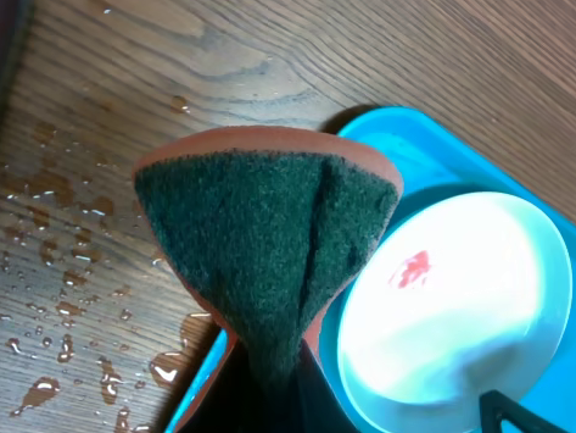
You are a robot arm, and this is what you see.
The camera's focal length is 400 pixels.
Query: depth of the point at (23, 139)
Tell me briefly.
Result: Maybe 19.1 cm.
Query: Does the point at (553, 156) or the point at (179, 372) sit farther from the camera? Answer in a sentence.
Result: The point at (553, 156) lies farther out.
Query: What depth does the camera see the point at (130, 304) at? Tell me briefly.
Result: Around 22.9 cm.
